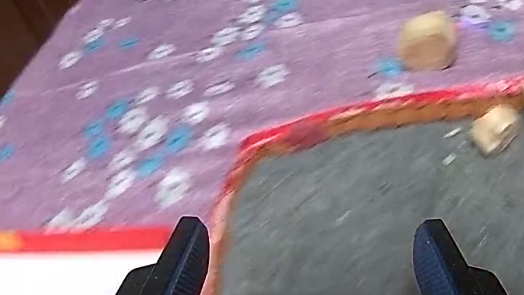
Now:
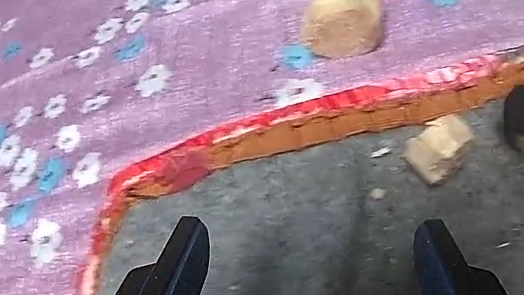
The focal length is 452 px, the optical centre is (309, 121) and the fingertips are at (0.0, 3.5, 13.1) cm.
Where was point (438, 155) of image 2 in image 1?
[493, 132]
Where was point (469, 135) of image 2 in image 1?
[515, 118]
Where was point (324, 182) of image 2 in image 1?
[412, 148]
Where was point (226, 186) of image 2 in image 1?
[339, 148]
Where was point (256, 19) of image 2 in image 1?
[356, 38]
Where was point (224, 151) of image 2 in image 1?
[337, 125]
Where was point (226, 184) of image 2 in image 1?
[339, 146]
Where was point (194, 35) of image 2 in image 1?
[305, 46]
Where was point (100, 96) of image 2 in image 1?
[224, 84]
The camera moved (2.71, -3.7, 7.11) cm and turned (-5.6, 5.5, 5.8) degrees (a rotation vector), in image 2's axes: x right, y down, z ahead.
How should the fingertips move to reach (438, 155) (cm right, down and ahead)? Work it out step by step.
Match in image 1: (493, 132)
Lens distortion: significant, but it mostly cancels in the depth
With the camera's turn undone = (493, 132) rotated by (5.6, -5.5, -5.8) degrees = (443, 72)
Disparity in y = 72 - 155 = -83 px
Pixels from centre = 72 - 121 = -49 px
Depth = (focal length * move down - pixels from centre * move ahead) / disparity = (452 * (-3.7) - (-49) * 7.11) / (-83) = (-1672.4 - (-348.39)) / (-83) = -1324.01 / (-83) = 16.0 cm
Right of the camera: about 4.7 cm
Down from the camera: about 1.2 cm
From the fingertips = (right, down, depth) - fingertips = (4.7, 1.2, 16.0) - (0.0, 3.5, 13.1) = (4.7, -2.3, 2.9) cm
Between the fingers? no
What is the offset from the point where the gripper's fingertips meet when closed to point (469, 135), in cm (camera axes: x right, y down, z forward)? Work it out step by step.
Match in image 1: (515, 118)
Lens distortion: significant, but it mostly cancels in the depth
With the camera's turn undone = (515, 118) rotated by (5.6, -5.5, -5.8) degrees = (463, 57)
Disparity in y = 57 - 135 = -78 px
Pixels from centre = 57 - 121 = -64 px
Depth = (focal length * move down - pixels from centre * move ahead) / disparity = (452 * (-3.7) - (-64) * 7.11) / (-78) = (-1672.4 - (-455.04)) / (-78) = -1217.36 / (-78) = 15.6 cm
Right of the camera: about 5.8 cm
Down from the camera: about 0.5 cm
From the fingertips = (right, down, depth) - fingertips = (5.8, 0.5, 15.6) - (0.0, 3.5, 13.1) = (5.8, -3.0, 2.5) cm
Between the fingers? no
